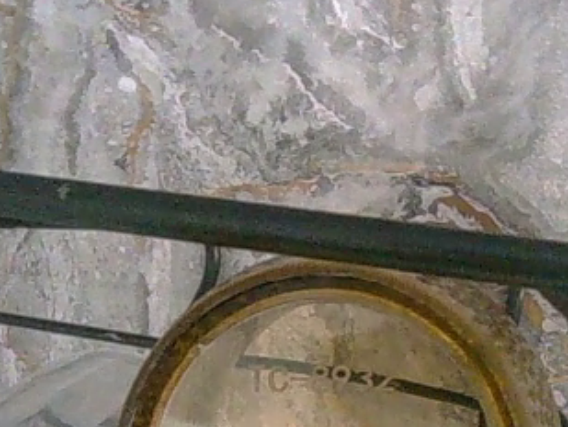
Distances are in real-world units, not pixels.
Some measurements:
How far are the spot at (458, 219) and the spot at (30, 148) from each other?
The spot at (30, 148) lies at a distance from the spot at (458, 219) of about 121 mm.
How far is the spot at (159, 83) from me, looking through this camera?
Looking through the camera, the spot at (159, 83) is about 199 mm away.
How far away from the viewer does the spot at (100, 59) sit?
The scene depth at the spot at (100, 59) is 203 mm.
